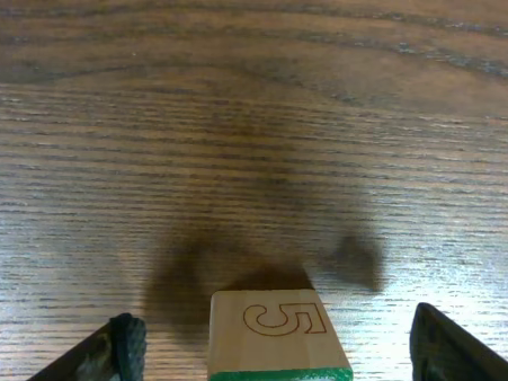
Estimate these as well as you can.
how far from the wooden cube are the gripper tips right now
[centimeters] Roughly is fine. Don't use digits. Two centimetres.
